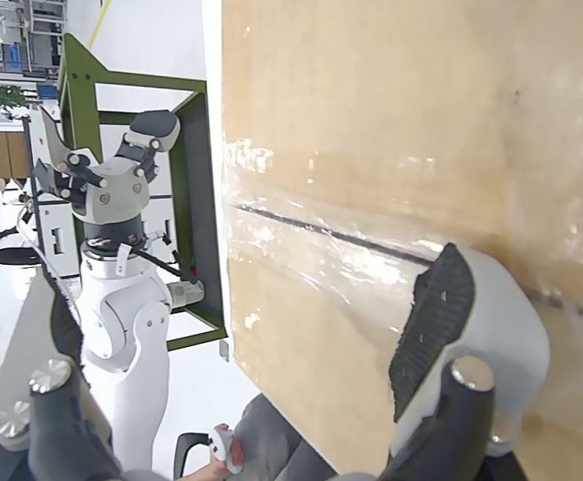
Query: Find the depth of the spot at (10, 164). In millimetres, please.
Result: 1422 millimeters
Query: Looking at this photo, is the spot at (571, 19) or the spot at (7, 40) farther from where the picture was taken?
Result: The spot at (7, 40)
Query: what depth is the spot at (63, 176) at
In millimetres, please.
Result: 306 millimeters
